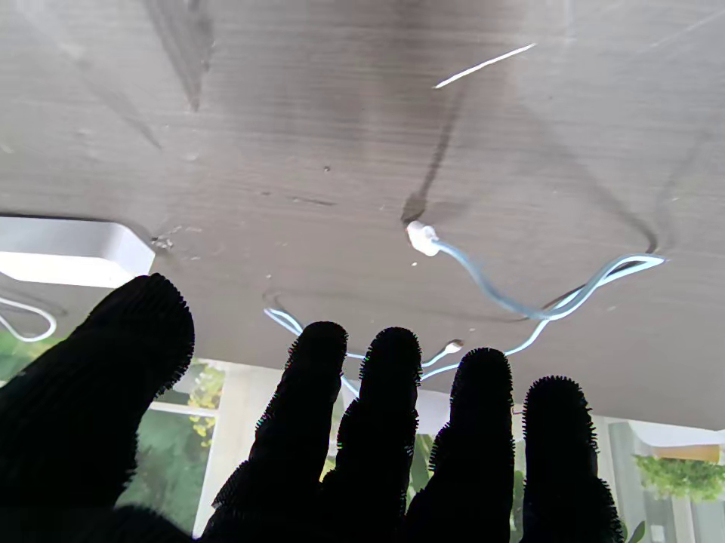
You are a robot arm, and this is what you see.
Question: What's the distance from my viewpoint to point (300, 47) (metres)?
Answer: About 0.146 metres

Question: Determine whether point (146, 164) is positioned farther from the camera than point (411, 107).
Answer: Yes

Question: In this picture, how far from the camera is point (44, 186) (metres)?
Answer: About 0.253 metres

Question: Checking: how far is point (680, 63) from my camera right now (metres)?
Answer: About 0.134 metres

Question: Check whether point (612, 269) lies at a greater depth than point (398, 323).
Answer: No

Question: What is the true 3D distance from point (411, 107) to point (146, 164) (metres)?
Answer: About 0.144 metres

